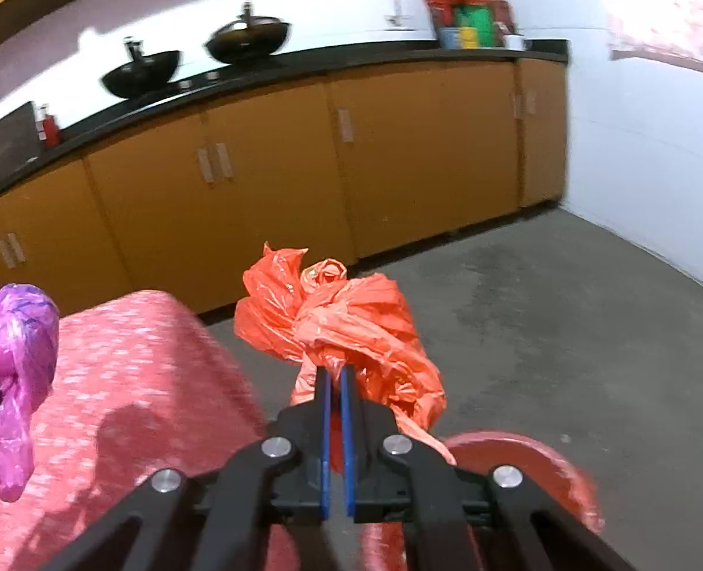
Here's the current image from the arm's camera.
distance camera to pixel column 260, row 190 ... 102.1cm
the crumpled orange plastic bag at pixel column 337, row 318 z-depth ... 12.9cm
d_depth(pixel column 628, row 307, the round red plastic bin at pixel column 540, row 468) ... 54.5cm
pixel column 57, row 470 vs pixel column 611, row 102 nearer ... pixel column 57, row 470
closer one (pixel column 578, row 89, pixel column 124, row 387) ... pixel column 124, row 387
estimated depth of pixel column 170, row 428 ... 25.1cm
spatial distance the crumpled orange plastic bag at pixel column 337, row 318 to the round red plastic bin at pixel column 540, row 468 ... 42.5cm
